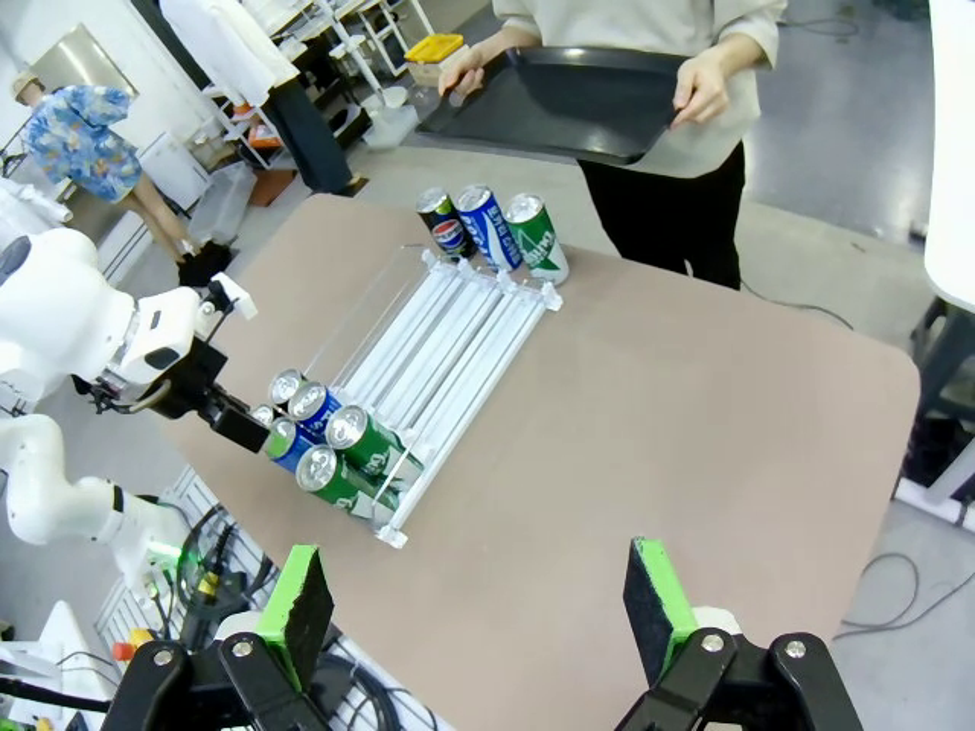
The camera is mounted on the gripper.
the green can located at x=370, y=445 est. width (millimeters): 53
